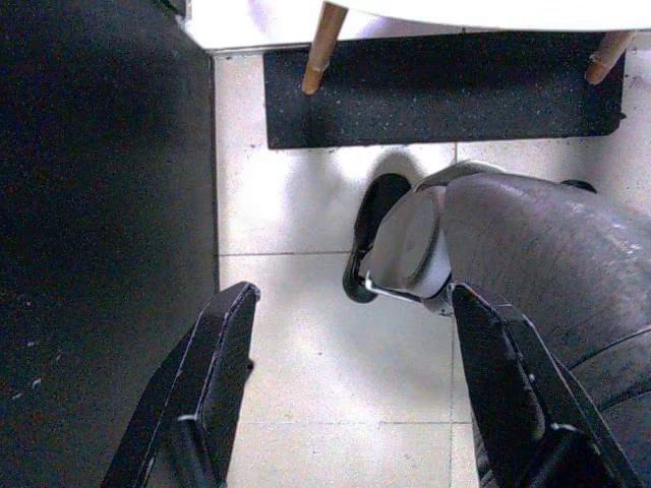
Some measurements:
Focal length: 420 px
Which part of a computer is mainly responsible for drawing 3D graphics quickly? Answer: The graphics card (GPU)
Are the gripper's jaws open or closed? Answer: They are open.
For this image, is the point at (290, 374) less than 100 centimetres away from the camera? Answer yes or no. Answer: yes
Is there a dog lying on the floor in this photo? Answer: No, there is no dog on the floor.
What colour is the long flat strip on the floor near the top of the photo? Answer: The strip is black.
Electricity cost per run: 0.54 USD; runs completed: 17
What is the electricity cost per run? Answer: 0.54 USD
